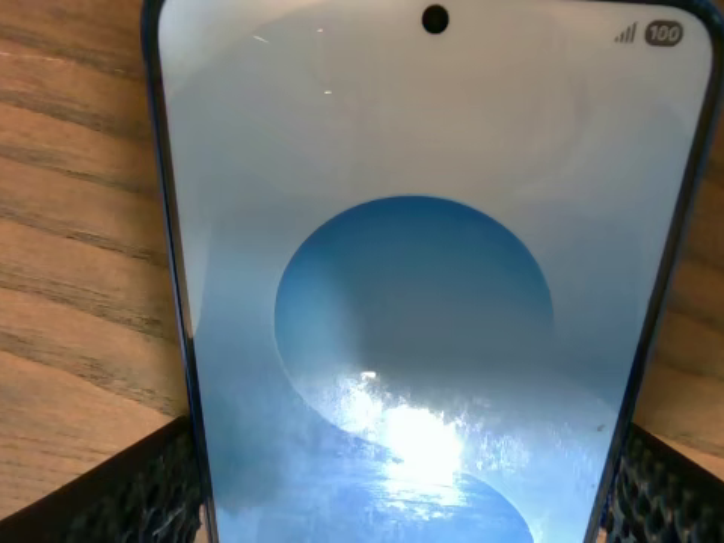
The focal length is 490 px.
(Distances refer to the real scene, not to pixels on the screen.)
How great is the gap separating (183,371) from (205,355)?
1.5 centimetres

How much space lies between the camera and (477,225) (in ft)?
0.23

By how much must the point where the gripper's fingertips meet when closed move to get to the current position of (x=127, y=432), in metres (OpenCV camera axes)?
(-0.054, -0.002, 0.007)

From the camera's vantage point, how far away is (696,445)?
0.09 metres

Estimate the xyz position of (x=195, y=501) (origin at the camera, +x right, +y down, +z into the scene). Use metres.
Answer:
(-0.031, 0.043, 0.093)

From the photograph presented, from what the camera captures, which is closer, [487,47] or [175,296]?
[487,47]

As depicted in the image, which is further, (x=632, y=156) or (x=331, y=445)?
(x=331, y=445)

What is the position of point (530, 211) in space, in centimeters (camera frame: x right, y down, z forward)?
(2.4, -0.9, 6.9)

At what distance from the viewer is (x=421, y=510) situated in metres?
0.09

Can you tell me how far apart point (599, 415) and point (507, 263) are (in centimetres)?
3.3

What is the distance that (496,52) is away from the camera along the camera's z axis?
6.2 cm

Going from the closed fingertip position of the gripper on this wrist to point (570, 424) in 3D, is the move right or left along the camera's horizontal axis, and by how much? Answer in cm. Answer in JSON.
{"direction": "right", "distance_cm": 2.8}

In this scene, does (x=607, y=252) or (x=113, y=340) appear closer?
(x=607, y=252)

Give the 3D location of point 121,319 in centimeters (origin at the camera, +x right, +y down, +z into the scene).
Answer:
(-4.3, 0.9, 9.2)

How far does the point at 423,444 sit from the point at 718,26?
0.08 metres

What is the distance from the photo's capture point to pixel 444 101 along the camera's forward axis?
65 mm

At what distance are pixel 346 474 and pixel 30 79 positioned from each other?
80 millimetres

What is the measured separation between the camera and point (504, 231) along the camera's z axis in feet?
0.23

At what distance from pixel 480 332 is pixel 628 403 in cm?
3.0

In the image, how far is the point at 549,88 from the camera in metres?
0.06

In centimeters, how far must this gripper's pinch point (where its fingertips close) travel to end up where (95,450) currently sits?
6.2

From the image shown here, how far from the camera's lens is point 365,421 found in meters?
0.08

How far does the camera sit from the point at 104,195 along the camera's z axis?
0.08 m
